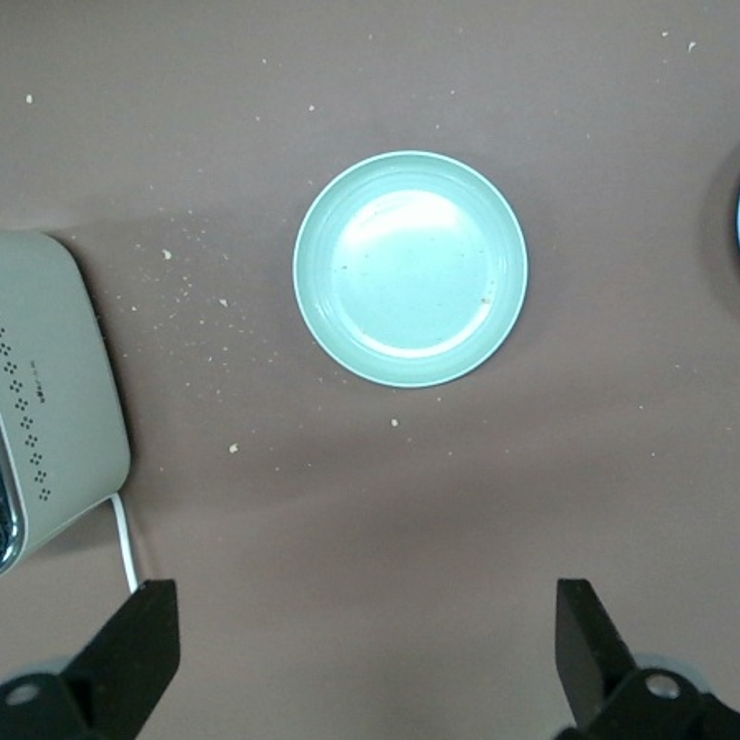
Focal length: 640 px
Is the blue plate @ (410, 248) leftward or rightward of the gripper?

Right.

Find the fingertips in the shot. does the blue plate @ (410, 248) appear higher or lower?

Higher.

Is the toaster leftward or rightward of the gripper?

Left.

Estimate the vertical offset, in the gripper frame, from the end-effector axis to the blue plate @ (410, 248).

4.6 inches up.

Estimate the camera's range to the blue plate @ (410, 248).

About 21.9 inches.

